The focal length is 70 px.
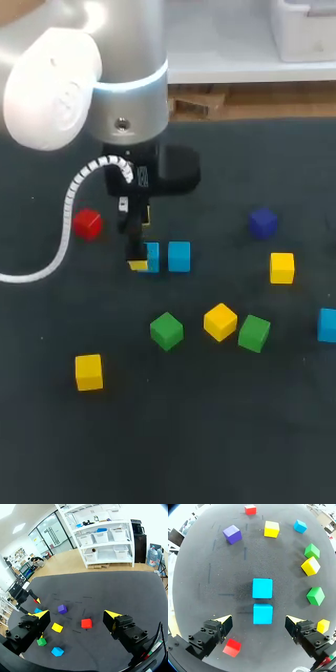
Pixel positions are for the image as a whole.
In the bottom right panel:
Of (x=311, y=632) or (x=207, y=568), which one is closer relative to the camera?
(x=311, y=632)

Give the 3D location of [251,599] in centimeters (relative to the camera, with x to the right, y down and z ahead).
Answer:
(-0.1, 2.1, 14.1)

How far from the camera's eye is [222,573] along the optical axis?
145 millimetres

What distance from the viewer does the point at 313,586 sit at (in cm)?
13.5

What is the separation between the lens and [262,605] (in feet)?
0.387

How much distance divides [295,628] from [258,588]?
0.254 ft

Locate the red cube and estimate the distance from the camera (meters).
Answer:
(231, 647), 0.111 meters

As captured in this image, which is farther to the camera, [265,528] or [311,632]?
[265,528]

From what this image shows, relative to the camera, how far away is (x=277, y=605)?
0.138m

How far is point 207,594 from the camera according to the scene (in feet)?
0.476

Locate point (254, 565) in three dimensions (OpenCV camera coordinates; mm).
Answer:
(3, -44, 143)

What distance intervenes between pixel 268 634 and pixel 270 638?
0.014 meters

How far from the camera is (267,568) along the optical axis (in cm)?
14.2

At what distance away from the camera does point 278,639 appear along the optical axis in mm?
134

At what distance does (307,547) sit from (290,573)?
99 mm

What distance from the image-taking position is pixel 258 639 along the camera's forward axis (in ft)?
0.448

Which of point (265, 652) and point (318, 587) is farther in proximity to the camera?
point (265, 652)

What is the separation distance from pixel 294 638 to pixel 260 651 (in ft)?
0.424
